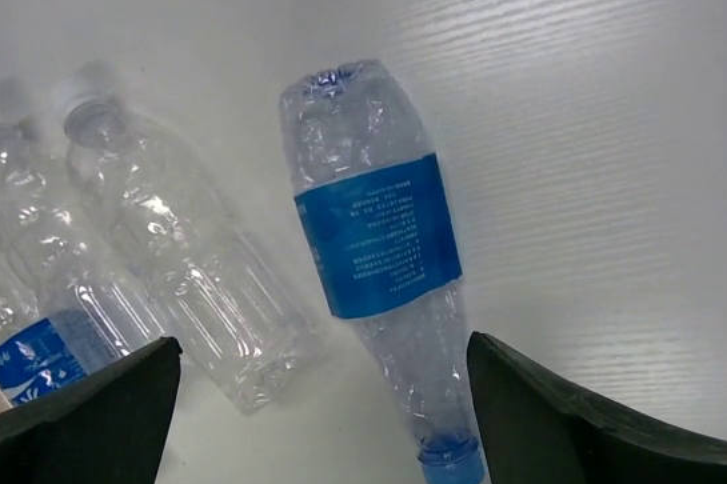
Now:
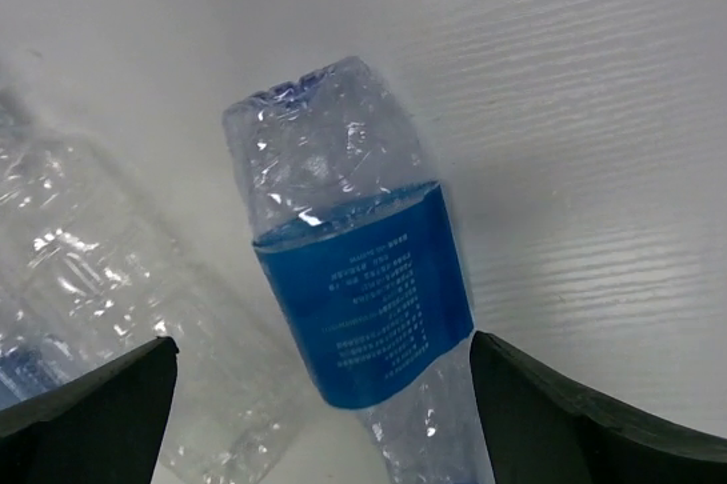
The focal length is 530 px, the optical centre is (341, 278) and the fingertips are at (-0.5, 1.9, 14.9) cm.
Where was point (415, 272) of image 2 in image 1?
[415, 213]
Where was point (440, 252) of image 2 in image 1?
[435, 201]
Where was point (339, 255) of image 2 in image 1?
[359, 190]
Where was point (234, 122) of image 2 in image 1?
[288, 101]
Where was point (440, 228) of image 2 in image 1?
[436, 185]
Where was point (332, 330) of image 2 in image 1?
[351, 248]
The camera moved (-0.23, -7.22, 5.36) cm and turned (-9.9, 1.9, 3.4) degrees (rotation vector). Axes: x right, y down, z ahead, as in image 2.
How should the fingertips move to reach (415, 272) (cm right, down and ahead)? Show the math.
Match in image 1: (415, 213)
Lens distortion: small
Without the rotation = (415, 213) rotated by (9.9, -1.9, -3.4) degrees = (393, 114)
Parallax in y = 114 - 272 = -158 px
Pixels from centre = 114 - 278 = -164 px
Depth = (focal length × move down - pixels from centre × move ahead) / parallax = (530 × (-7.22) - (-164) × 5.36) / (-158) = (-3826.6 - (-879.04)) / (-158) = -2947.56 / (-158) = 18.7 cm
Right of the camera = (x - centre x) × depth / focal length = (415 - 341) × 18.7 / 530 = 2.6 cm
Down from the camera = (y - centre y) × depth / focal length = (272 - 278) × 18.7 / 530 = -0.2 cm
From the fingertips = (right, down, depth) - fingertips = (2.6, -0.2, 18.7) - (-0.5, 1.9, 14.9) = (3.1, -2.1, 3.8) cm
Between the fingers? no
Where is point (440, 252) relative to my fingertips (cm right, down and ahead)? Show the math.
Match in image 1: (435, 201)
Lens distortion: small
Without the rotation = (435, 201) rotated by (9.9, -1.9, -3.4) degrees = (413, 100)
Parallax in y = 100 - 252 = -152 px
Pixels from centre = 100 - 278 = -178 px
Depth = (focal length × move down - pixels from centre × move ahead) / parallax = (530 × (-7.22) - (-178) × 5.36) / (-152) = (-3826.6 - (-954.08)) / (-152) = -2872.52 / (-152) = 18.9 cm
Right of the camera = (x - centre x) × depth / focal length = (440 - 341) × 18.9 / 530 = 3.5 cm
Down from the camera = (y - centre y) × depth / focal length = (252 - 278) × 18.9 / 530 = -0.9 cm
From the fingertips = (right, down, depth) - fingertips = (3.5, -0.9, 18.9) - (-0.5, 1.9, 14.9) = (4.0, -2.8, 4.0) cm
Between the fingers? no
